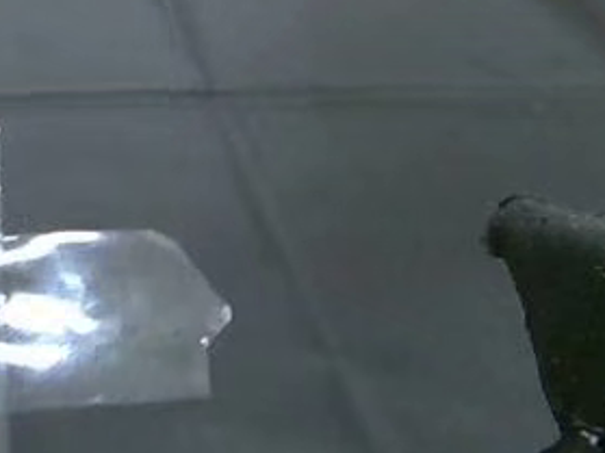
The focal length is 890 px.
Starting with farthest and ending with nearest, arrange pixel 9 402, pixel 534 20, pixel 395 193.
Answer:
pixel 534 20 > pixel 395 193 > pixel 9 402

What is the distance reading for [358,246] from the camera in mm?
244

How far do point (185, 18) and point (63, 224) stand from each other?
125 mm

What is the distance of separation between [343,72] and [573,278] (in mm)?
232

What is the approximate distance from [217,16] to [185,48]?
29 millimetres

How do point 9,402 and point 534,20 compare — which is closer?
point 9,402

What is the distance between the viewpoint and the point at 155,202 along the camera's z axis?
248mm

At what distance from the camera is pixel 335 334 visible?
8.68 inches

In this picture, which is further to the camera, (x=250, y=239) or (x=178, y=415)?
(x=250, y=239)

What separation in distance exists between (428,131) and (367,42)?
6.1cm

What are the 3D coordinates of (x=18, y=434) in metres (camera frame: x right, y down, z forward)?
(-0.060, 0.044, 0.187)

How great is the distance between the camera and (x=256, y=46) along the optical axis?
12.61 inches

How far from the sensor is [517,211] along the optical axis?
10.8cm

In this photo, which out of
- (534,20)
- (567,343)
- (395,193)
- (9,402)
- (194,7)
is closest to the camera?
(567,343)

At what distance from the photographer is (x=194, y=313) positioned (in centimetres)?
22.1

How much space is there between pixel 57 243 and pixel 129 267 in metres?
0.020

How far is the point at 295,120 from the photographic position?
28.6cm

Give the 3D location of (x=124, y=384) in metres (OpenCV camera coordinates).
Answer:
(-0.040, 0.035, 0.202)

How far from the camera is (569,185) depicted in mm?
287

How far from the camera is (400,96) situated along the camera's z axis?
12.25 inches

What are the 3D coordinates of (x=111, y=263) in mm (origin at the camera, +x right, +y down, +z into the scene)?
(-49, 10, 228)

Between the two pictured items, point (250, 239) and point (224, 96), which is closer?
point (250, 239)

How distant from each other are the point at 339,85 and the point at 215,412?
0.145 metres
